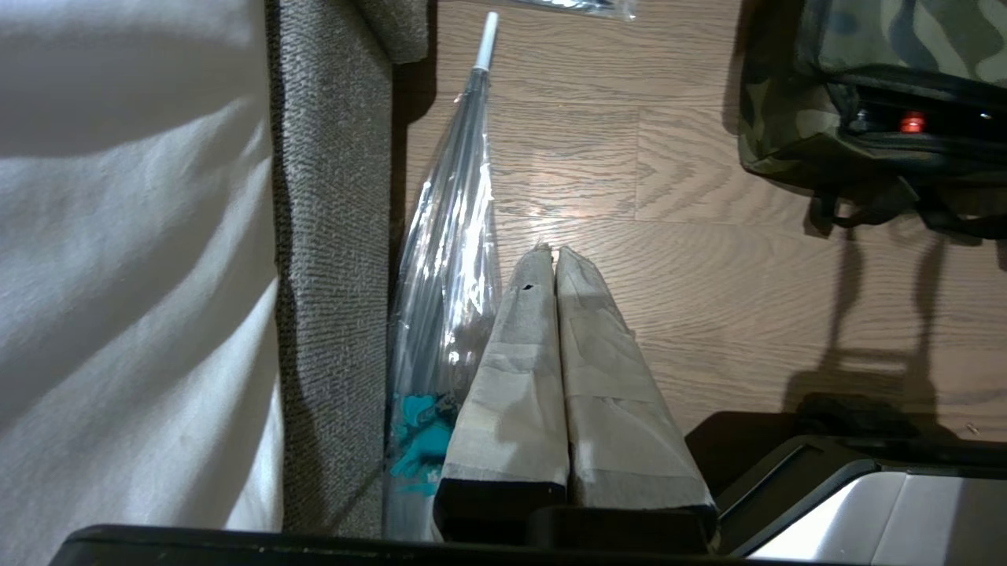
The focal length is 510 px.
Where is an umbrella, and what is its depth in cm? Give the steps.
Pixel: (449, 288)
Opposite edges: (400, 268), (499, 285)
Size in pixels = √((499 − 400)² + (285 − 268)²) = 100 px
Real size ≈ 11.1 cm
Distance from the camera = focal length × real size / size in pixels = 510 × 11.1 / 100 = 56.6 cm
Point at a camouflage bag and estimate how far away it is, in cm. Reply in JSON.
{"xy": [876, 73], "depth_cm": 41.0}
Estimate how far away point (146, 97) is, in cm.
16.7
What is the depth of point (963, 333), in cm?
58.0
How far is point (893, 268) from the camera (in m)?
0.58
